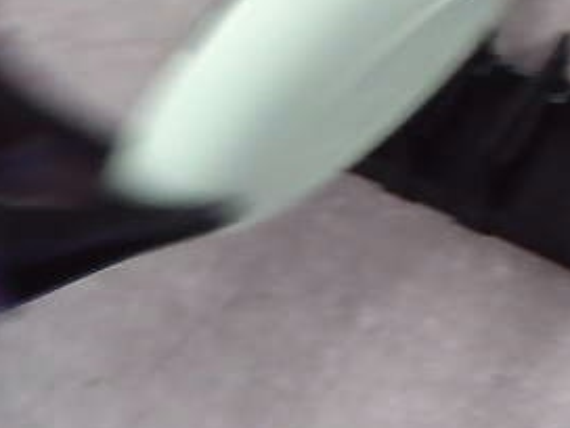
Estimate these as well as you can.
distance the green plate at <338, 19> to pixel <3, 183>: 14 centimetres
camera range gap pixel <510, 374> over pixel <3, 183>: 15 centimetres
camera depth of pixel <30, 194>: 38 centimetres
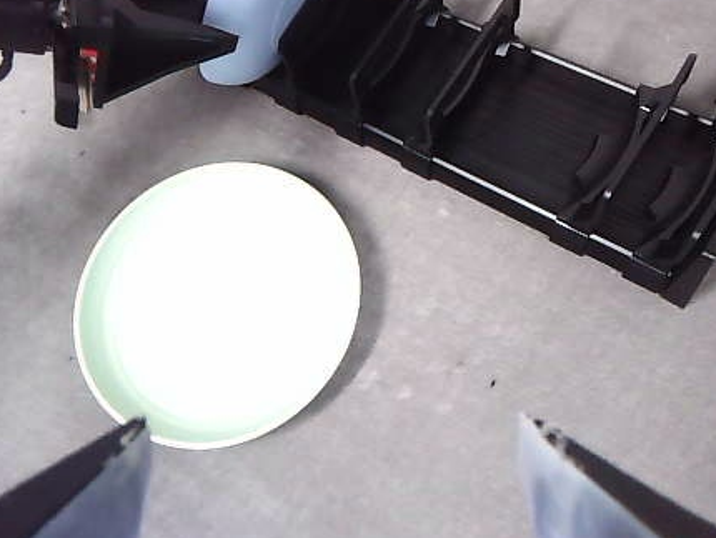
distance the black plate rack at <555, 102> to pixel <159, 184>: 28 centimetres
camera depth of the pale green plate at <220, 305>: 52 centimetres
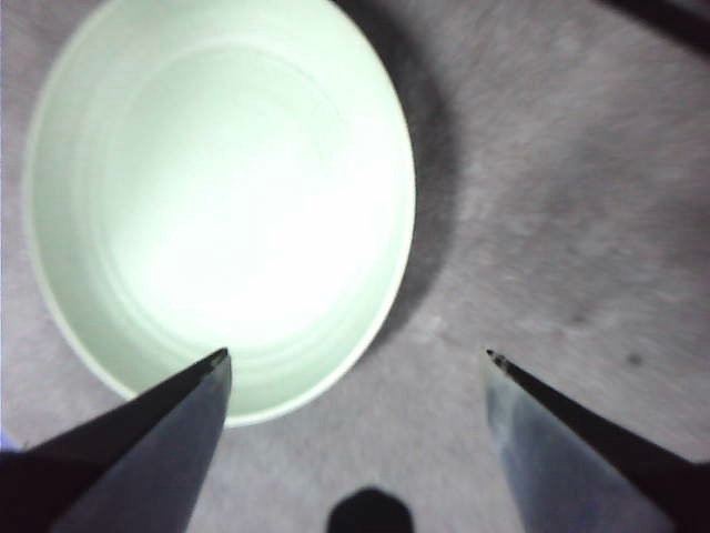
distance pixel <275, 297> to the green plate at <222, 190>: 6 centimetres
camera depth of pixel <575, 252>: 20 centimetres
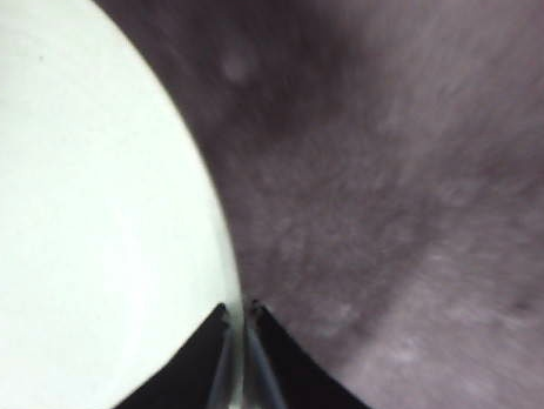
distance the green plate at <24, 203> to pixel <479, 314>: 15 centimetres
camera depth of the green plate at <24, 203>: 17 centimetres
